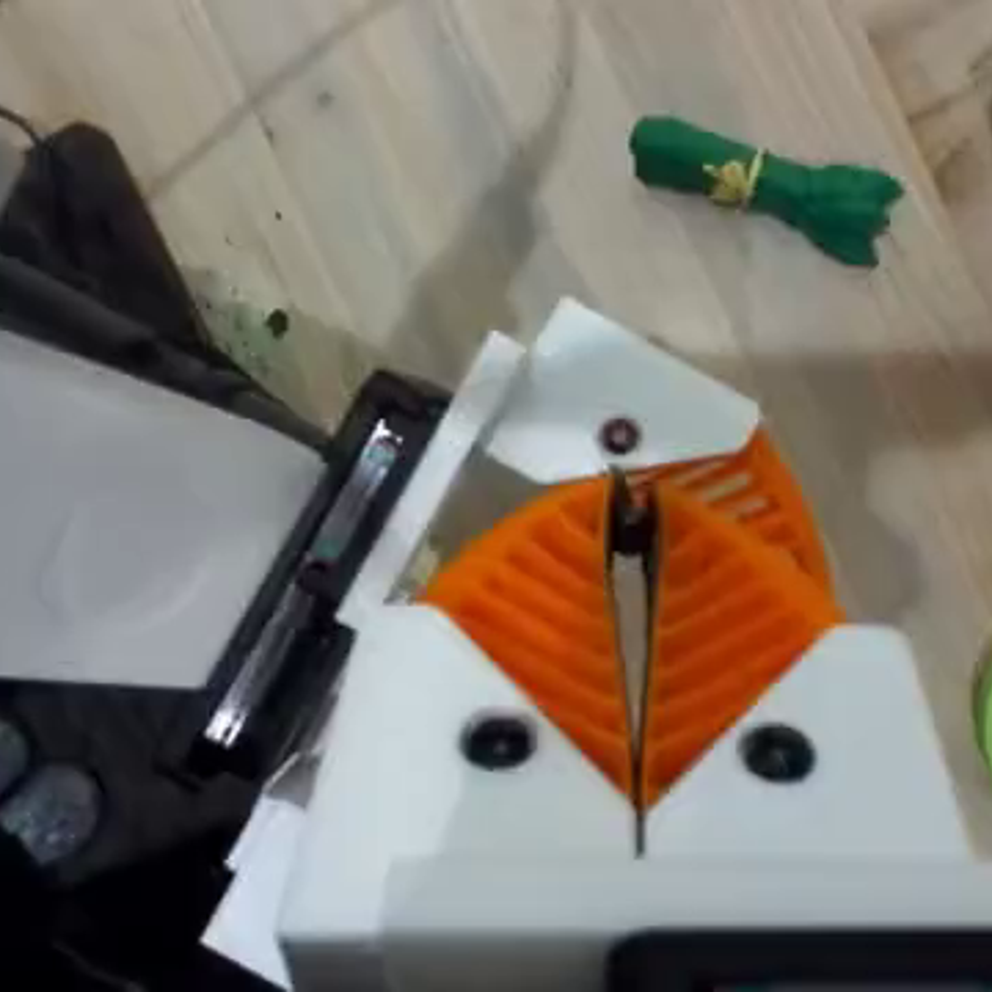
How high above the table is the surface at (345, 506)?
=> 19.9 centimetres.
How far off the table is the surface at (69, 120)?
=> 0.0 centimetres.
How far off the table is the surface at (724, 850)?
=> 32.9 centimetres.
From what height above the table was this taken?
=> 40.8 centimetres.
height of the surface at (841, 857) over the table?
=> 32.8 centimetres.
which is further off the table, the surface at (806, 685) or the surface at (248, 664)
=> The surface at (806, 685).
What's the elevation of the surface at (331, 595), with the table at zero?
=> 20.0 centimetres.
